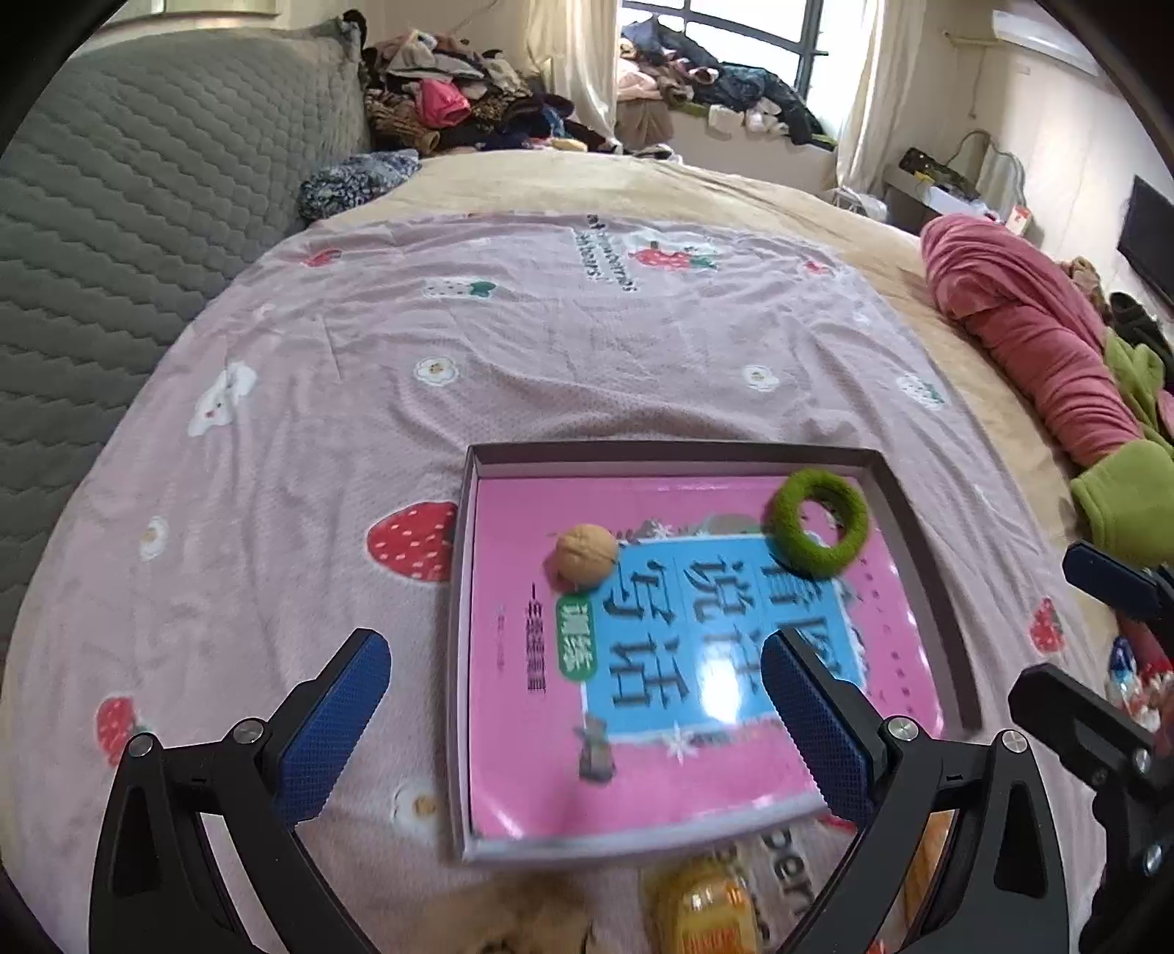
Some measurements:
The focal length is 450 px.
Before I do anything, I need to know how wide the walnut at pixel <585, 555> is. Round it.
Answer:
around 3 centimetres
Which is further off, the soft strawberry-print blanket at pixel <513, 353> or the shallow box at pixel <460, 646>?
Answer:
the soft strawberry-print blanket
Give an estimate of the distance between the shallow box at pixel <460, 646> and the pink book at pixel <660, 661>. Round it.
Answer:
around 10 centimetres
